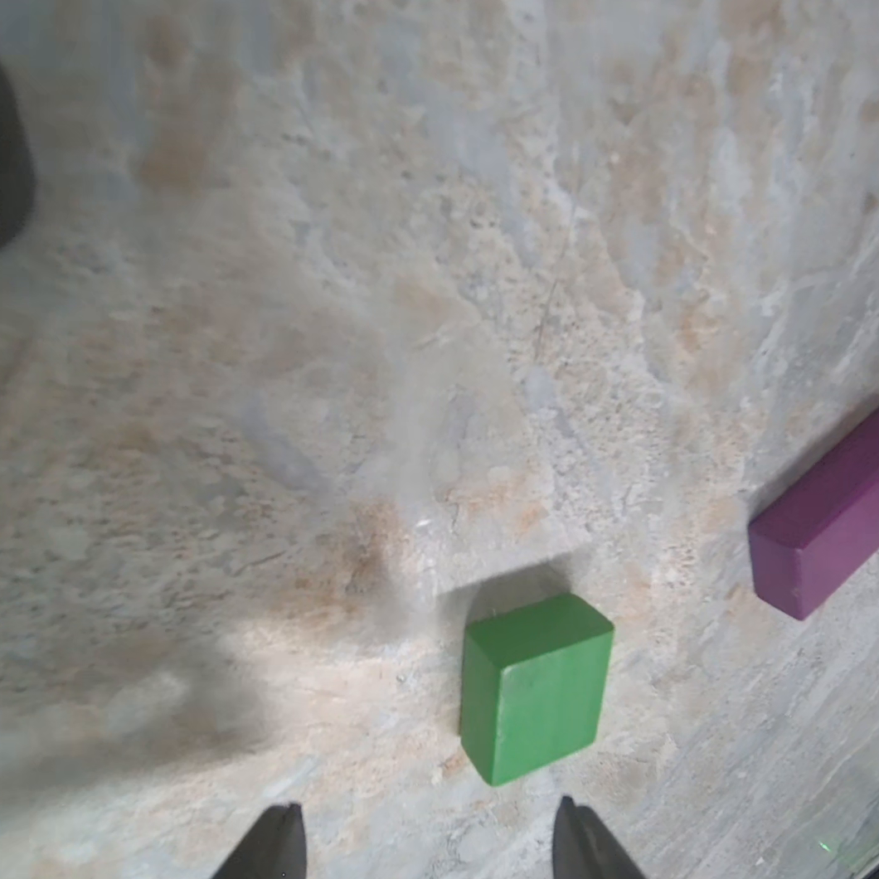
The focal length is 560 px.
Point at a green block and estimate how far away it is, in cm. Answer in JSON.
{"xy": [539, 649], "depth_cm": 10.8}
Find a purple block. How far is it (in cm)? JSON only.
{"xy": [871, 483], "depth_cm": 14.3}
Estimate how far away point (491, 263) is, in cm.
8.8
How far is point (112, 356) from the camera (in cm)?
6.9
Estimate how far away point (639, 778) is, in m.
0.171
